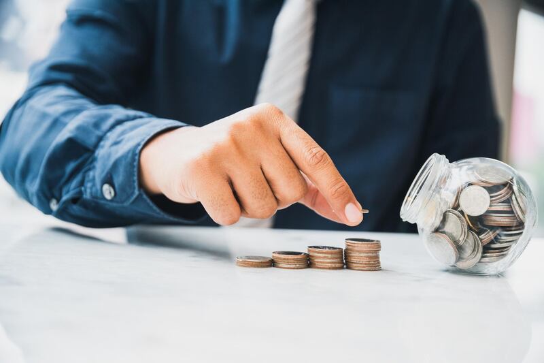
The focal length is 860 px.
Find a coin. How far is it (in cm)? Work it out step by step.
Position in the image: (253, 261)
Edges: (236, 261), (271, 262)
Apparent span = sqrt((271 - 236)^2 + (262 - 261)^2) = 35 px
Real span ≈ 2.4 cm
Depth = focal length * real span / apparent span = 860 * 2.4 / 35 = 59.0 cm
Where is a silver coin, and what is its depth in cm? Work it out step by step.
Position in the image: (492, 174)
Edges: (474, 171), (511, 178)
Apparent span = sqrt((511 - 474)^2 + (178 - 171)^2) = 38 px
Real span ≈ 2.5 cm
Depth = focal length * real span / apparent span = 860 * 2.5 / 38 = 56.6 cm
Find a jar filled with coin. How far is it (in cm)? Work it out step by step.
Position in the image: (471, 212)
Edges: (411, 185), (528, 240)
Apparent span = sqrt((528 - 411)^2 + (240 - 185)^2) = 129 px
Real span ≈ 8.5 cm
Depth = focal length * real span / apparent span = 860 * 8.5 / 129 = 56.7 cm
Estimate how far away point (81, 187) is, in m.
0.737
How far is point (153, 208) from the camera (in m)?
0.698
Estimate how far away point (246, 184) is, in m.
0.611
